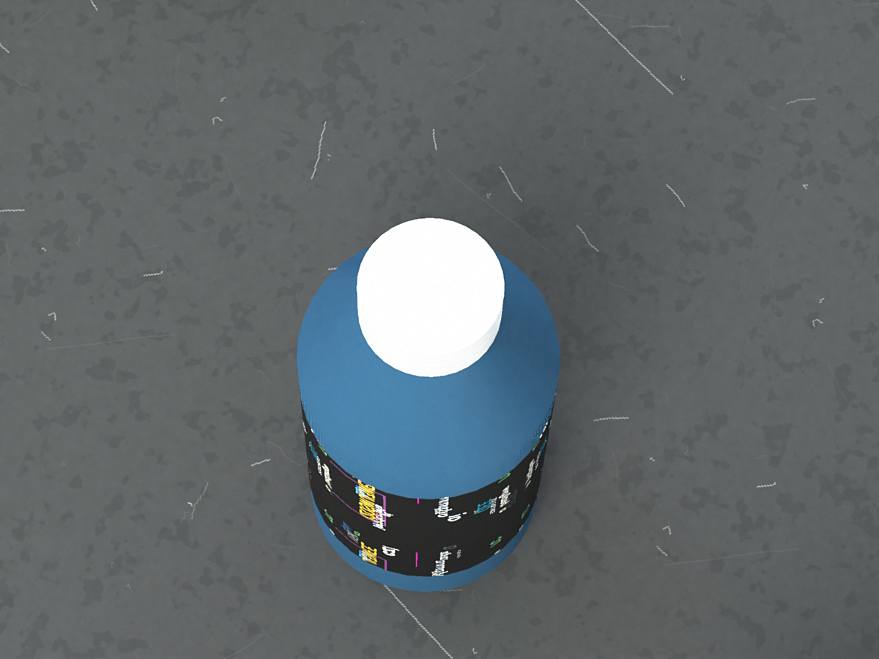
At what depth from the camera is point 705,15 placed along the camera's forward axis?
0.697 m

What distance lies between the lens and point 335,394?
0.548 m

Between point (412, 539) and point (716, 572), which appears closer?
point (412, 539)

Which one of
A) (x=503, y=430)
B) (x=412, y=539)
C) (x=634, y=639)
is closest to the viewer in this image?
(x=503, y=430)

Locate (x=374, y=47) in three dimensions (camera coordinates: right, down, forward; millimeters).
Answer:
(-18, -76, 692)

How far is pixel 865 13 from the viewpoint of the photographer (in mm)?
698

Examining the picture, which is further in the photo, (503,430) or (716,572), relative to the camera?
(716,572)

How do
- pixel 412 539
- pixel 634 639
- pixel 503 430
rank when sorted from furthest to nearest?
pixel 634 639, pixel 412 539, pixel 503 430

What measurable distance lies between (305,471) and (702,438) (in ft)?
0.334

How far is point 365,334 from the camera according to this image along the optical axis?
20.87 inches

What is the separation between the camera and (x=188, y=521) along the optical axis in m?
0.645

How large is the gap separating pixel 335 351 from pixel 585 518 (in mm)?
125

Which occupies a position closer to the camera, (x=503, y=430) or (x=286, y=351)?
(x=503, y=430)

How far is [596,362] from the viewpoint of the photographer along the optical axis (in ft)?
2.171

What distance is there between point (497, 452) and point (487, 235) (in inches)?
5.23

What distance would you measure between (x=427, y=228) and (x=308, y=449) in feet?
0.289

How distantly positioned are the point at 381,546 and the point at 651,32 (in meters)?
0.174

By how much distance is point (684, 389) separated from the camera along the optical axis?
66.0 cm

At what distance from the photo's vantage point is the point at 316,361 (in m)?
0.553

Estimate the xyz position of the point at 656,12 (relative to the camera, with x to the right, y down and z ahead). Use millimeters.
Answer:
(59, -86, 697)

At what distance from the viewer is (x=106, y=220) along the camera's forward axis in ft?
2.210

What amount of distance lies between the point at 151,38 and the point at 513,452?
0.646 ft

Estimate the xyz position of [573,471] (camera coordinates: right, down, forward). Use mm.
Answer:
(34, 36, 651)
